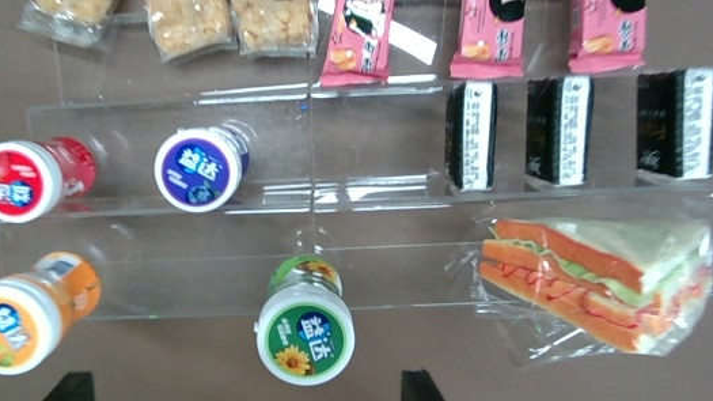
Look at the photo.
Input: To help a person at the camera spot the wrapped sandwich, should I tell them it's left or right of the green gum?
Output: Right.
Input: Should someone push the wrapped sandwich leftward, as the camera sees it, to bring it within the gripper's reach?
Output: Yes.
